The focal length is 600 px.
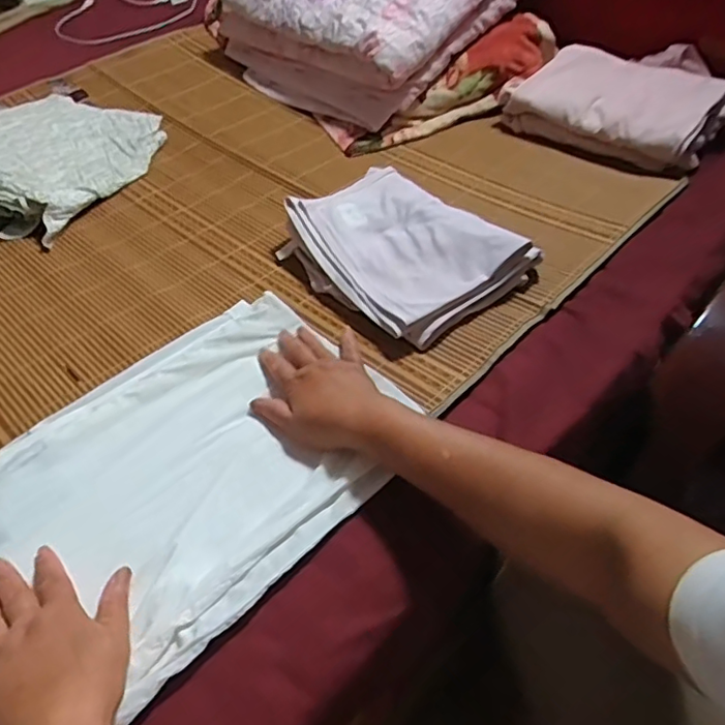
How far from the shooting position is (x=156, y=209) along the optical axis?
83.7 centimetres

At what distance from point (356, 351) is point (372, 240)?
6.43 inches

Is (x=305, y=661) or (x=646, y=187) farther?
(x=646, y=187)

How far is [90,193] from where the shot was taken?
0.82 m

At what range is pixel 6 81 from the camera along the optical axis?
3.484 feet

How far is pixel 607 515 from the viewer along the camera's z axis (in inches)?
15.57

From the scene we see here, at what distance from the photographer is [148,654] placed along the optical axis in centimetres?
42.1

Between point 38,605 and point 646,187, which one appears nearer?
point 38,605

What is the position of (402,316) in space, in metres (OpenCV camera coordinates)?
(0.042, -0.048, 0.626)

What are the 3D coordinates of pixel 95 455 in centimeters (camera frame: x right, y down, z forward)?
(-24.1, 8.4, 53.6)

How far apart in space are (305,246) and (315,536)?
37.2 cm

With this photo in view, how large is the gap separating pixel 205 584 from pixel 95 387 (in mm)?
265

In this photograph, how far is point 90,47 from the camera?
116.9cm

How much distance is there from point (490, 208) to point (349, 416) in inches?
17.87

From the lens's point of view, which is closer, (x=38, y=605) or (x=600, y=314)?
(x=38, y=605)

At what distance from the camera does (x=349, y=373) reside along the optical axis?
58.3cm

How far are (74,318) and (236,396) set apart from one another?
23.5cm

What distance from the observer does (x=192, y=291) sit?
721mm

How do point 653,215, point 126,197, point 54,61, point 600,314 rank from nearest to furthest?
point 600,314 < point 653,215 < point 126,197 < point 54,61

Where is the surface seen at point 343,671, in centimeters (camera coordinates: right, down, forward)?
(-1.4, 23.0, 44.8)

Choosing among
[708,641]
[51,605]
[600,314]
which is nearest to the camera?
[708,641]

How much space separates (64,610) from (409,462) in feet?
0.90

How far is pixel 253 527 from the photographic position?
19.59 inches
